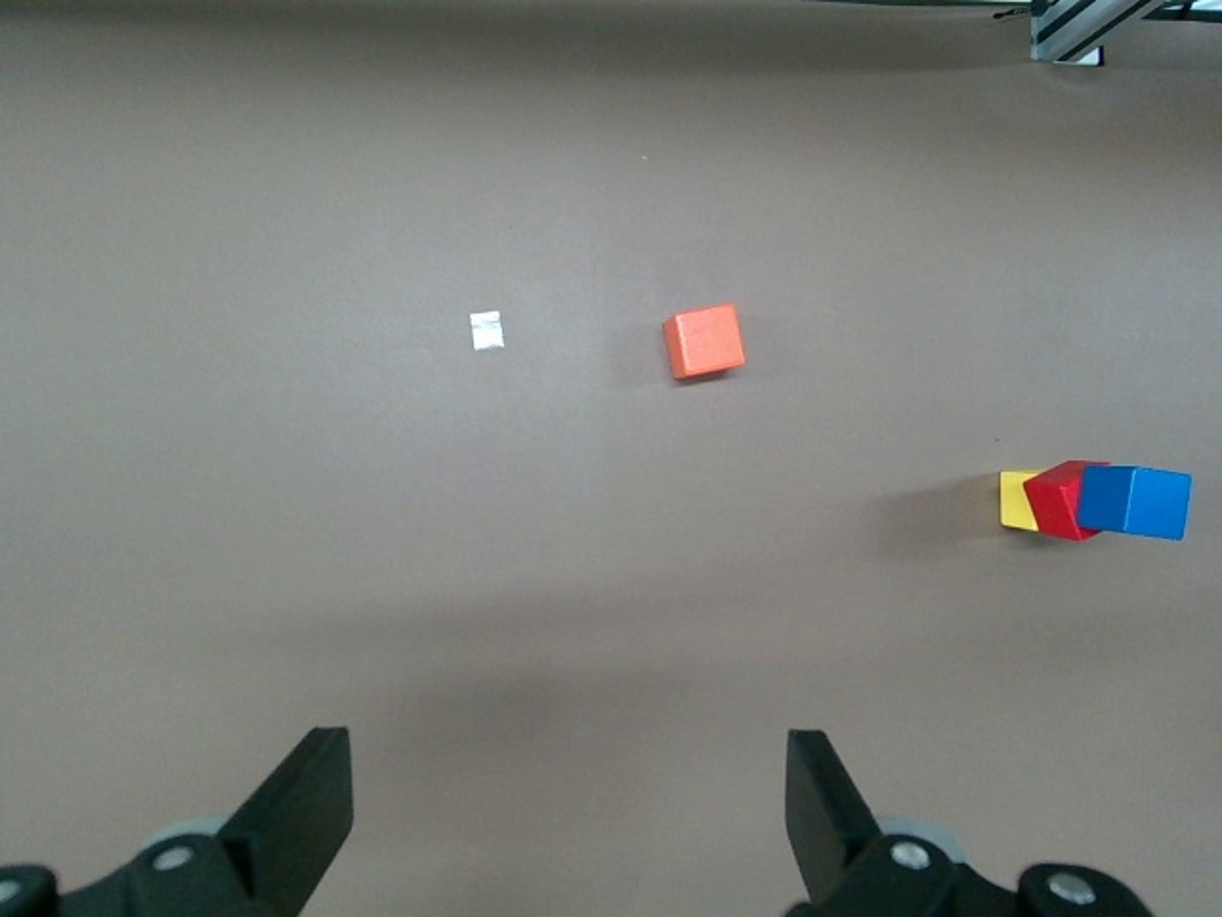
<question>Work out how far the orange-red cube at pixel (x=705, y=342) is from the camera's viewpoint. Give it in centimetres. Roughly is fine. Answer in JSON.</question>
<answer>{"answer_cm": 58}</answer>
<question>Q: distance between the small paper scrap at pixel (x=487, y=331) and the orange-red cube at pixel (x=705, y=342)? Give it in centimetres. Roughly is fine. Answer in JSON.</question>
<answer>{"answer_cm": 18}</answer>
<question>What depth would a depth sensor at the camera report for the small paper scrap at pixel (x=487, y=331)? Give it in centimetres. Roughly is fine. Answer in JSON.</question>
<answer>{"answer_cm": 61}</answer>
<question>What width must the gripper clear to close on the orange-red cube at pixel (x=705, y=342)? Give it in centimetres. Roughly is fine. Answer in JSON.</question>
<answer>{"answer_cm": 6}</answer>
